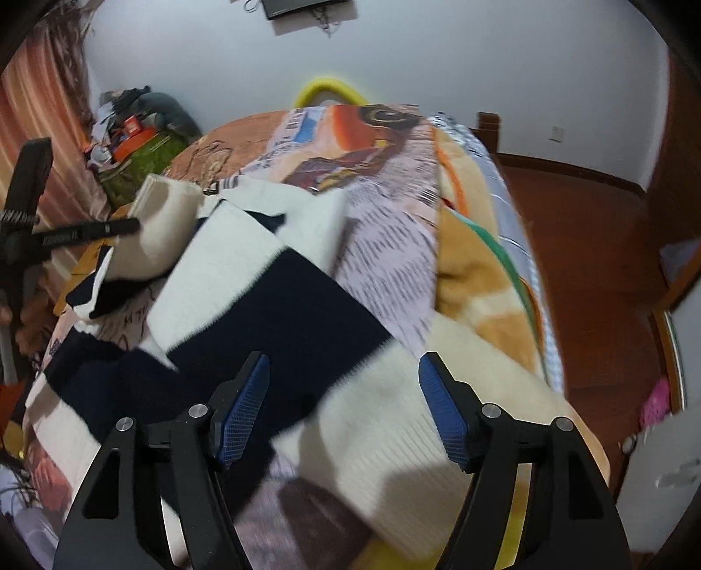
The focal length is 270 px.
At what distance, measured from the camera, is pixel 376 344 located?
0.149m

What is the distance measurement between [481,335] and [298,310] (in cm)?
13.2

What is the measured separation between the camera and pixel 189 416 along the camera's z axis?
6.8 centimetres

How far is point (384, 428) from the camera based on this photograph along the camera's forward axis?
137mm

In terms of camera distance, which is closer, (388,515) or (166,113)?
(388,515)

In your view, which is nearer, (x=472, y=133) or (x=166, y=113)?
(x=472, y=133)

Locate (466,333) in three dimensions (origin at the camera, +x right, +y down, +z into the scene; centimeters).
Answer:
(7.8, 2.6, 15.7)

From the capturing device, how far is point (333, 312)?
160 mm

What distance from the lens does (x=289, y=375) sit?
151 mm

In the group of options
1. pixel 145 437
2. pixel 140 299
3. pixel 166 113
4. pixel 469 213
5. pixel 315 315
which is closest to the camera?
pixel 145 437

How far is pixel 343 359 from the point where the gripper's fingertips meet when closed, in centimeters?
2.0

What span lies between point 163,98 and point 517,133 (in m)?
2.011

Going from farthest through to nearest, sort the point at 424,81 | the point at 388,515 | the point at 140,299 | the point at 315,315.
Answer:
the point at 424,81 → the point at 140,299 → the point at 315,315 → the point at 388,515

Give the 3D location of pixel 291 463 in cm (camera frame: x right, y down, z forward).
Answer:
(-3.0, 10.2, 13.7)

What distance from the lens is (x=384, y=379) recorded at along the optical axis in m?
0.145

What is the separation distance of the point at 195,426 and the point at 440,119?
2.175 ft

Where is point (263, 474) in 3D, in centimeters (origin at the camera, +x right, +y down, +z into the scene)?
(-4.9, 11.4, 13.6)

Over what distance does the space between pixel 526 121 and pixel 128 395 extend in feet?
5.581

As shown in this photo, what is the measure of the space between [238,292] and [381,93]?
1.356m

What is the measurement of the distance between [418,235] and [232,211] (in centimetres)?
15.9

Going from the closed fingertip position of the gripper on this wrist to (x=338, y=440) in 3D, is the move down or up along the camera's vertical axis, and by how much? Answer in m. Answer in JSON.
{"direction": "down", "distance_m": 0.048}

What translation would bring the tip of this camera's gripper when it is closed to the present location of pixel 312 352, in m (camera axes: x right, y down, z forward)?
(-0.018, -0.002, 0.024)

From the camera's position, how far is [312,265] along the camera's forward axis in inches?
6.87

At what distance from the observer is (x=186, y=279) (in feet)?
0.633

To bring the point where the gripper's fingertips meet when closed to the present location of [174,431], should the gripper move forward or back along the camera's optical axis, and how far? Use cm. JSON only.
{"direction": "back", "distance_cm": 6.9}

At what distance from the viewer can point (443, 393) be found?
0.087 meters

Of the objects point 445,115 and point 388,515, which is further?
point 445,115
